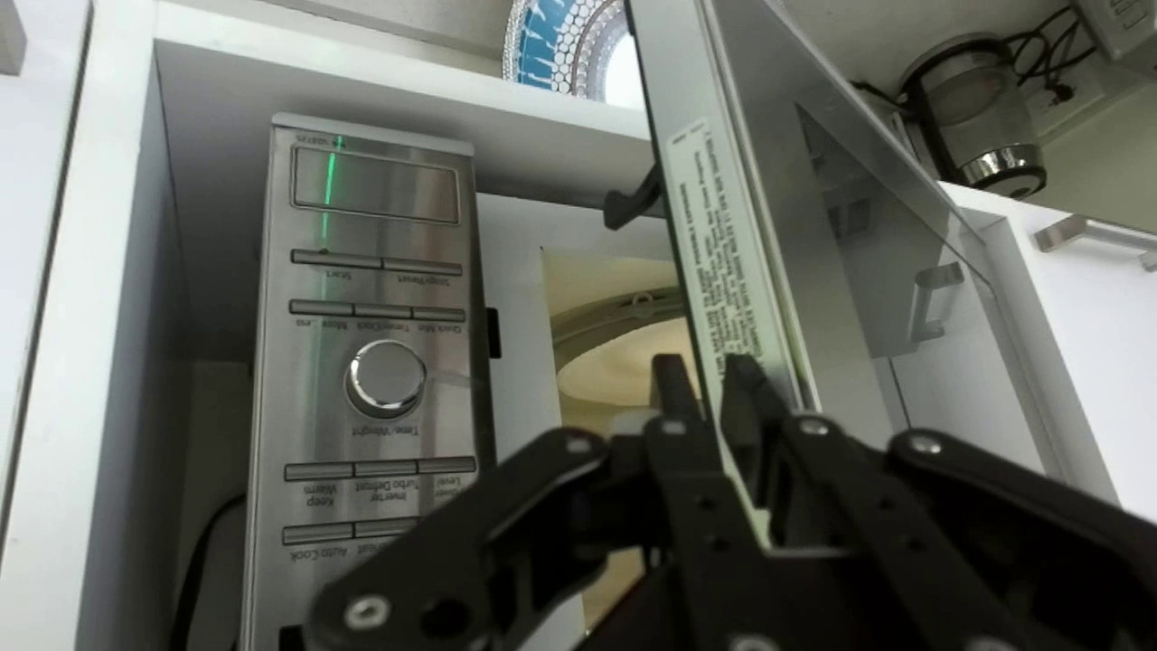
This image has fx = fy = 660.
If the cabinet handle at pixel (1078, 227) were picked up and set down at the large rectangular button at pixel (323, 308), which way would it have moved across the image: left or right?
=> left
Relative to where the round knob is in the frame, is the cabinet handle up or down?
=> up
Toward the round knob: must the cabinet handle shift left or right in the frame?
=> left
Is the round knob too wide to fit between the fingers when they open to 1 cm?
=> Yes
